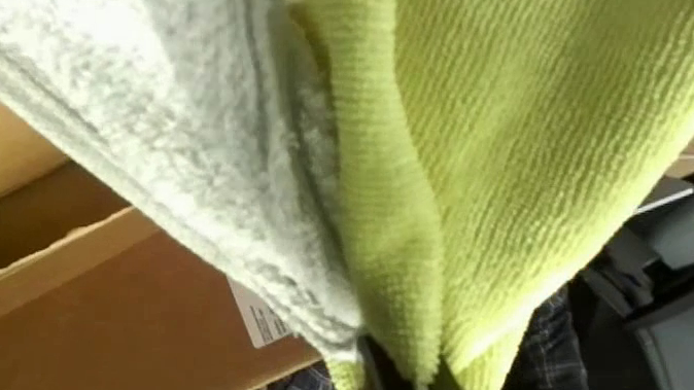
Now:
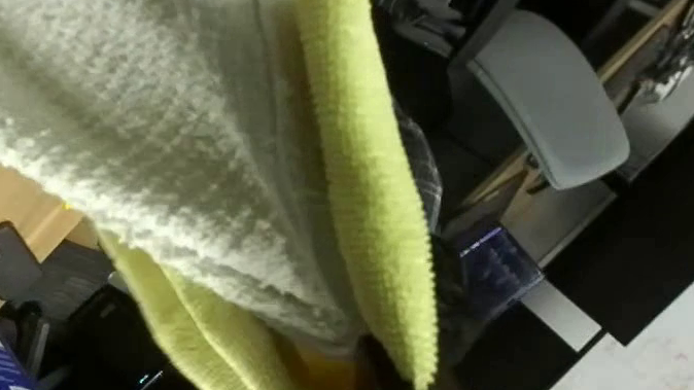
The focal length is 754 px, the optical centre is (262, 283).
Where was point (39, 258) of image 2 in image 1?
hidden
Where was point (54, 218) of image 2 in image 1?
hidden
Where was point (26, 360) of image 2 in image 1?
out of view
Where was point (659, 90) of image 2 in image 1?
out of view
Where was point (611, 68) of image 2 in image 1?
out of view
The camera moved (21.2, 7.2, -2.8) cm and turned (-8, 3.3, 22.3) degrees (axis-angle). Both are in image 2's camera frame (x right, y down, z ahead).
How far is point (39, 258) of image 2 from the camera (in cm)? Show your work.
Match in image 1: hidden, so can't triangulate
Depth by eye ≈ 112.8 cm
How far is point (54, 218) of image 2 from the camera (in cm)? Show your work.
Match in image 1: hidden, so can't triangulate
Depth by eye ≈ 107.8 cm
